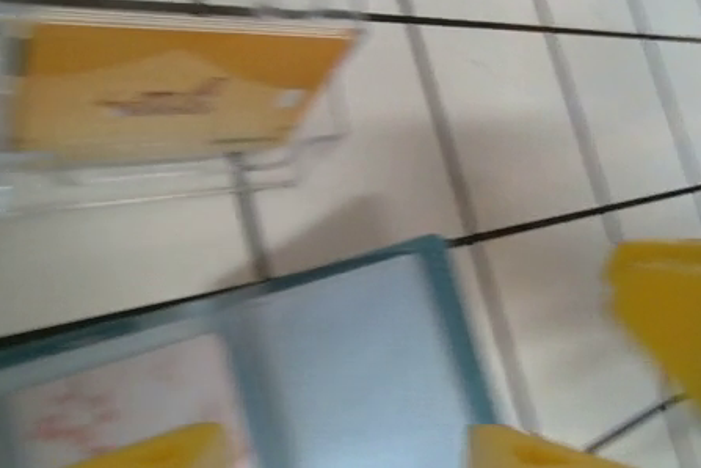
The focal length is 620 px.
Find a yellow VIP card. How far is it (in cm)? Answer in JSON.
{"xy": [116, 90], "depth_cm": 15.6}
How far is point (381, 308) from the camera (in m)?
0.205
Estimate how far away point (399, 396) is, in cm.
20.0
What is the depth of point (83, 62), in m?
0.144
